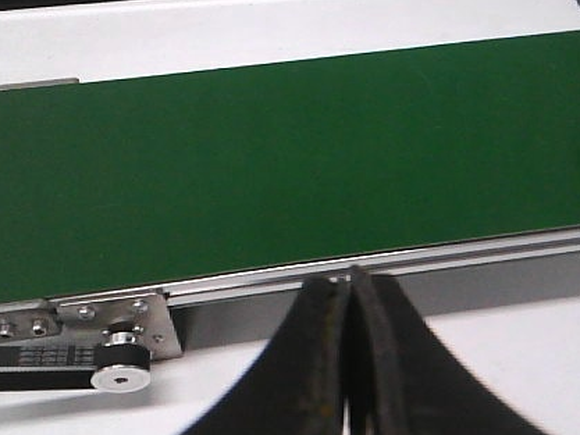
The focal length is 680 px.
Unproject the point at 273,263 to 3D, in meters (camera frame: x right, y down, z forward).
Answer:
(-0.008, 0.022, 0.338)

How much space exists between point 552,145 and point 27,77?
0.39 meters

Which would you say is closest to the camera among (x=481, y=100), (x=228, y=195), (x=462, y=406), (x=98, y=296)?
(x=462, y=406)

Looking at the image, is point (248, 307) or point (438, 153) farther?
point (248, 307)

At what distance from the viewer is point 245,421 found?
0.07 metres

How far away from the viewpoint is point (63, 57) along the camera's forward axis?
0.54 m

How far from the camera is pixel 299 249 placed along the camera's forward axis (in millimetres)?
341

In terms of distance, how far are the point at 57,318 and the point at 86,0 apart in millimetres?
345

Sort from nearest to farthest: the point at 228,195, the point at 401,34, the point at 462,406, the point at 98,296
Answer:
1. the point at 462,406
2. the point at 98,296
3. the point at 228,195
4. the point at 401,34

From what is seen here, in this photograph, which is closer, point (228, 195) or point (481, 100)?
point (228, 195)

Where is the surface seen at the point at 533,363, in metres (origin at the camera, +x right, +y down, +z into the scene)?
(0.132, 0.079, 0.370)

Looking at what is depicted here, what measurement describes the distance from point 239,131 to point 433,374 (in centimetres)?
31.9

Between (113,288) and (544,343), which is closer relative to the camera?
(113,288)

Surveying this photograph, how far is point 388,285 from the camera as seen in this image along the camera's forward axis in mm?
111

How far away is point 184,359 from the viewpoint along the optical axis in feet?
1.27

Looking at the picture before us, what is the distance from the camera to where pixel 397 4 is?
564 millimetres

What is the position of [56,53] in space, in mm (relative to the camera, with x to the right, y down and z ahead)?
(-183, -129, 547)

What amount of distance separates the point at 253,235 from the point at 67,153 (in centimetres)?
12.1

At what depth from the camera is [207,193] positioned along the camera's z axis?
0.36 m

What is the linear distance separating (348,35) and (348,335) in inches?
18.42

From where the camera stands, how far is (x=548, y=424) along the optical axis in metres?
0.35

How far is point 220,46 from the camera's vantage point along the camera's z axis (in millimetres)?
543

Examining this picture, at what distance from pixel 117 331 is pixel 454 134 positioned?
206 mm
